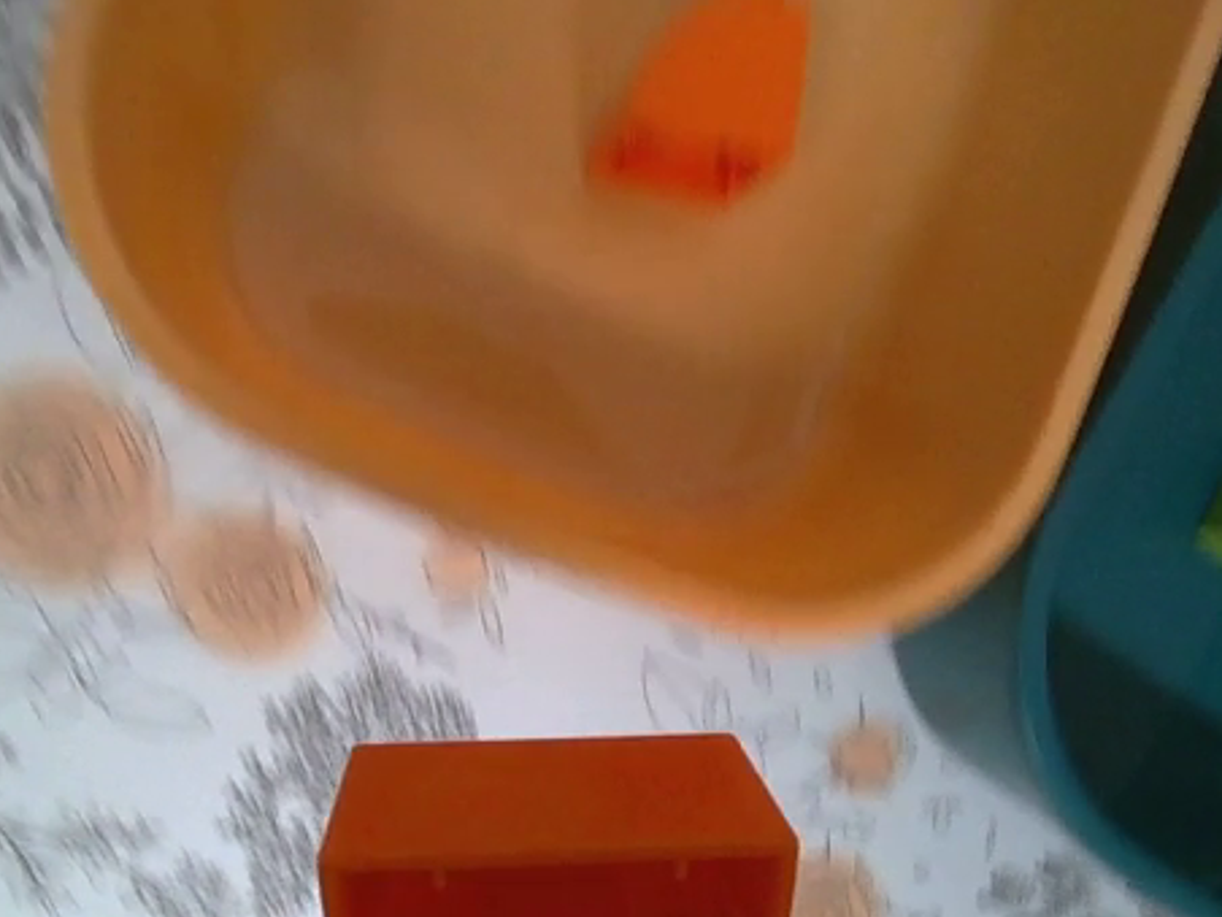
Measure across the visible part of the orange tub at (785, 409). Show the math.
Real size: about 15.8 cm
Opposite edges: (101, 292), (1126, 292)
Size in pixels = 1126 - 101 = 1025 px
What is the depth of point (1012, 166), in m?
0.198
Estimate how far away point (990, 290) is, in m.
0.193
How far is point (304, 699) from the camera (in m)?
0.214
